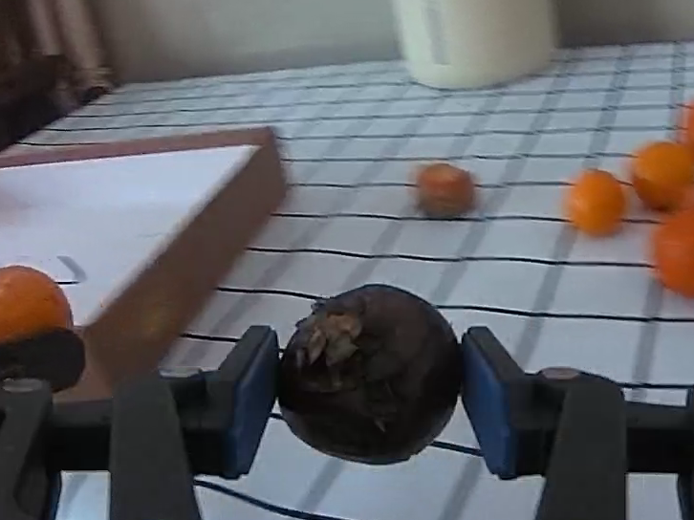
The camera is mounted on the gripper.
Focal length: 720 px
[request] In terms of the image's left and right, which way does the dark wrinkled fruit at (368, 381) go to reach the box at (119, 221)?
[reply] left
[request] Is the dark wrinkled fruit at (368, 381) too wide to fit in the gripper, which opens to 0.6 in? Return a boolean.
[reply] true
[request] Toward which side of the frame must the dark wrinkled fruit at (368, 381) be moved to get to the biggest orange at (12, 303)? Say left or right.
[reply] left
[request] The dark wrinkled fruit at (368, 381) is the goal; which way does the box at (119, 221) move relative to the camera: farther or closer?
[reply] closer
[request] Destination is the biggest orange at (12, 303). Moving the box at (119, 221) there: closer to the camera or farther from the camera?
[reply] closer
